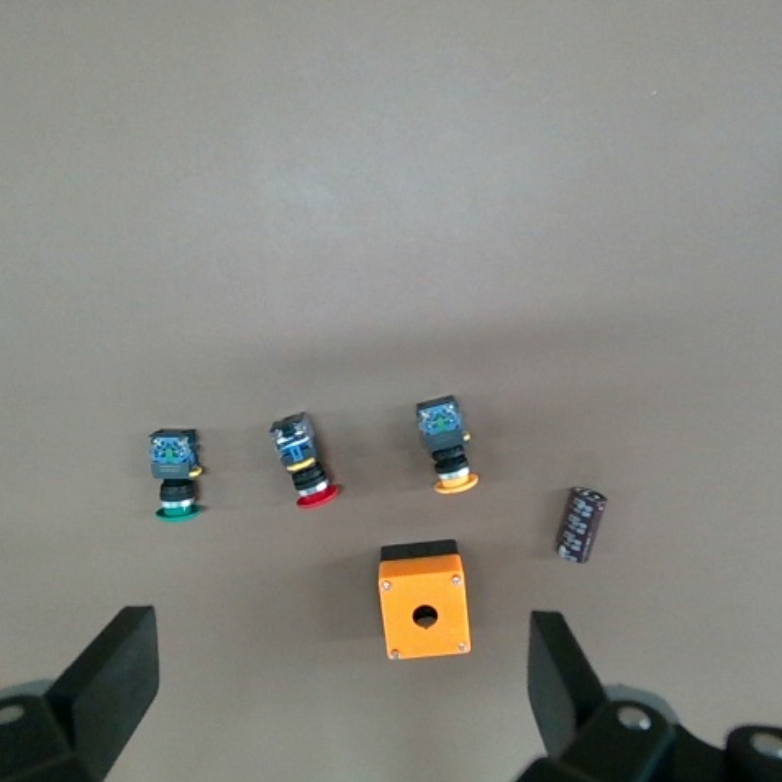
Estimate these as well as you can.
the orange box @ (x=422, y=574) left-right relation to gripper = right
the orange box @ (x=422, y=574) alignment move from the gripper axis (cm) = right by 4.0, then down by 13.2
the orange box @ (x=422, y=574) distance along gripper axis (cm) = 35.5
